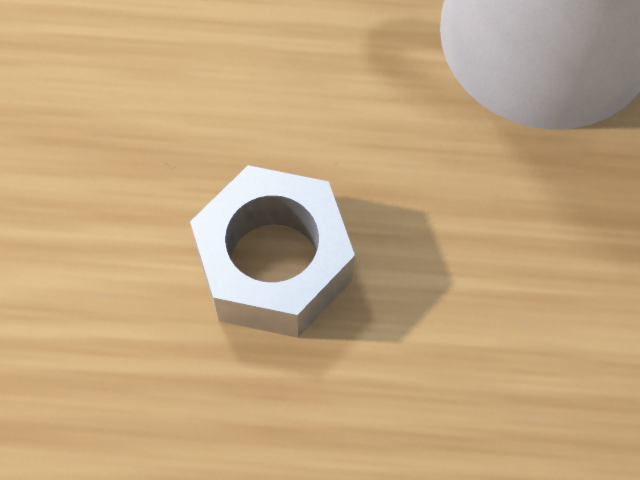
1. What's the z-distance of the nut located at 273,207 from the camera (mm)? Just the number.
322
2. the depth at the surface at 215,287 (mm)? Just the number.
305
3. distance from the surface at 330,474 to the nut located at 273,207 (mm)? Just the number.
73
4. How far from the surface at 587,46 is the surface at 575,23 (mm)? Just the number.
11
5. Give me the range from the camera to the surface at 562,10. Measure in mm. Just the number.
290
